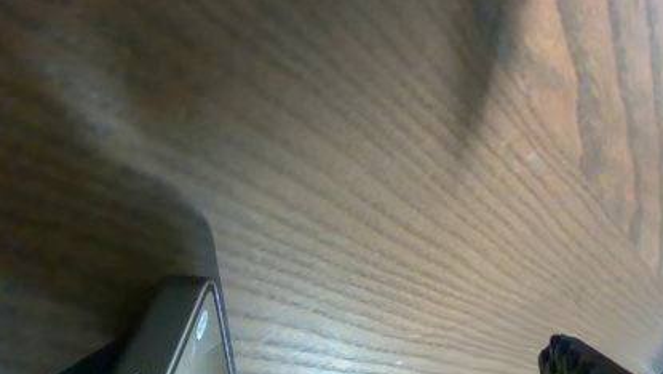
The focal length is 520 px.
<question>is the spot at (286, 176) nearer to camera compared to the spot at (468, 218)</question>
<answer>yes</answer>
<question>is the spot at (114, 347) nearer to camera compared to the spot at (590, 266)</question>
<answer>yes</answer>
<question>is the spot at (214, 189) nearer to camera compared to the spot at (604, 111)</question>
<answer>yes</answer>
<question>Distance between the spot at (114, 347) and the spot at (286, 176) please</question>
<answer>0.04 m</answer>
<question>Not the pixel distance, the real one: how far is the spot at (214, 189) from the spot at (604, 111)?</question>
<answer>0.13 m</answer>
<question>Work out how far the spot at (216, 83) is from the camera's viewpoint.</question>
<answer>0.08 m</answer>
